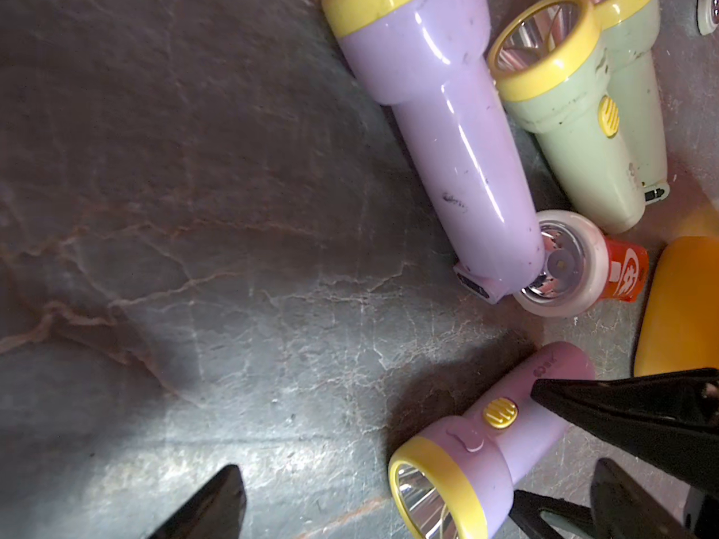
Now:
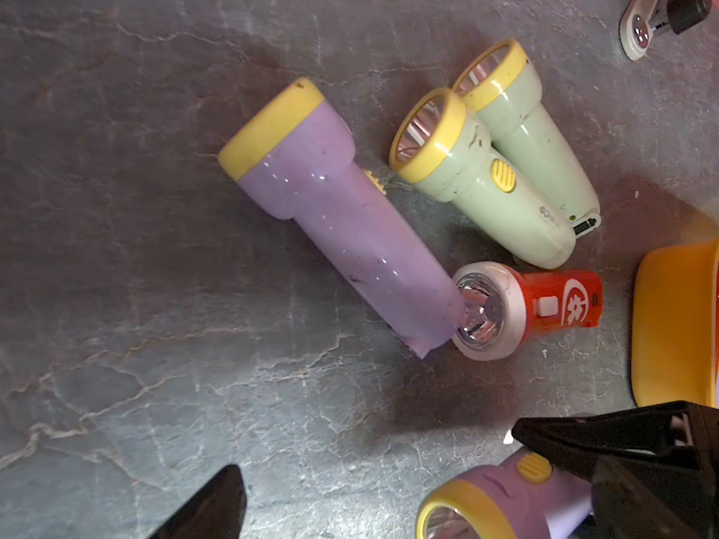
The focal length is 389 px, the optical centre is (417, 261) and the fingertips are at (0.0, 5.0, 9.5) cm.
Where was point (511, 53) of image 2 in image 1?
out of view
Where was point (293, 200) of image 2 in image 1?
[416, 79]
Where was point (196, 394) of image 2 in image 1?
[249, 299]
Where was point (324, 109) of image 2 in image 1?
out of view
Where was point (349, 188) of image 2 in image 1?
[475, 82]
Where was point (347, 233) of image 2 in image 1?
[460, 137]
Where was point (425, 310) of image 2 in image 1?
[512, 251]
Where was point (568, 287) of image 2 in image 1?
[627, 256]
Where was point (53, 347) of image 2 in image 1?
[81, 204]
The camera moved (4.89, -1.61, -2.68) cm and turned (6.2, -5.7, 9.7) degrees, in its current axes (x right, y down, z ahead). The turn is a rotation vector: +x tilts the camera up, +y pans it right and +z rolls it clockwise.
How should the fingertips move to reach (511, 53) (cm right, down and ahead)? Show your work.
Same point in image 1: out of view, so can't triangulate
Depth by eye ≈ 19.7 cm
Right of the camera ≈ 4.8 cm
Down from the camera ≈ -9.9 cm
From the fingertips = (right, down, depth) − fingertips = (4.8, -9.9, 19.7) − (0.0, 5.0, 9.5) = (4.8, -14.9, 10.2) cm
Between the fingers? no
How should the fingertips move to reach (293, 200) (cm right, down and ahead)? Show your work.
Same point in image 1: (416, 79)
Lens distortion: small
Corrected for the turn = (416, 79) rotated by (-6.2, 5.7, -9.7) degrees = (428, 127)
Parallax in x = 428 − 293 = 135 px
Pixels from centre = 428 − 417 = 11 px
Depth = (focal length × move right − pixels from centre × move ahead) / parallax = (389 × 4.89 − 11 × (-2.68)) / 135 = (1902.21 − (-29.48)) / 135 = 1931.69 / 135 = 14.3 cm
Right of the camera = (x − centre x) × depth / focal length = (293 − 417) × 14.3 / 389 = -4.6 cm
Down from the camera = (y − centre y) × depth / focal length = (200 − 261) × 14.3 / 389 = -2.2 cm
From the fingertips = (right, down, depth) − fingertips = (-4.6, -2.2, 14.3) − (0.0, 5.0, 9.5) = (-4.6, -7.2, 4.8) cm
Between the fingers? no
